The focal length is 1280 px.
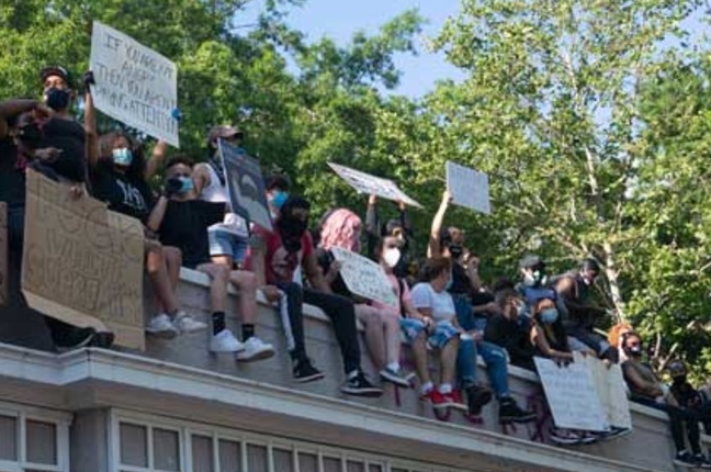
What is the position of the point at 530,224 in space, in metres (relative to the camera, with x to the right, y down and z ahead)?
(3.81, -0.23, 28.70)

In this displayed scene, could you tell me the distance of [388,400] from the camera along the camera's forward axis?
12.1m

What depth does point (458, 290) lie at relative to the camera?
47.4 ft

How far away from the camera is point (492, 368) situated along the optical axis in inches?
534

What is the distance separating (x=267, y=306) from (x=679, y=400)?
9485 millimetres

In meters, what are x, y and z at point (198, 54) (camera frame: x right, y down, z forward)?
(-3.37, -3.87, 27.42)

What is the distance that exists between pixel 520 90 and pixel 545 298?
1401cm

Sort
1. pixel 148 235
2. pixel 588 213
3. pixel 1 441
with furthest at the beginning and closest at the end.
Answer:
pixel 588 213 > pixel 148 235 > pixel 1 441

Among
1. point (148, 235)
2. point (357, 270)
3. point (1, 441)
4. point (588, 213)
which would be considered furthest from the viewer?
point (588, 213)

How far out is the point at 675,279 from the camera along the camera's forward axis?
90.7ft

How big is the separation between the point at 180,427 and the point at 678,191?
19.9m

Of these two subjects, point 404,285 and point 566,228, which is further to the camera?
point 566,228

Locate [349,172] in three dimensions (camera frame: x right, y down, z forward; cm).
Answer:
(-7, -64, 1328)

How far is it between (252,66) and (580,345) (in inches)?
597

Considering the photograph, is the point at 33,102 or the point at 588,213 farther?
the point at 588,213

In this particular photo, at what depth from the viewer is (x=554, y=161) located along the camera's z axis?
1105 inches

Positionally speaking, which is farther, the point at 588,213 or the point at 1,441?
the point at 588,213

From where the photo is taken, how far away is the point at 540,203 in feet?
92.4

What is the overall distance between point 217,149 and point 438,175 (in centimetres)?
1697

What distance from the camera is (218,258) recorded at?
34.6 feet

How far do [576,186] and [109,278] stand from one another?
20.2 metres

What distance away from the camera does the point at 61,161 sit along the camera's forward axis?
9.29m

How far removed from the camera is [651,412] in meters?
16.9
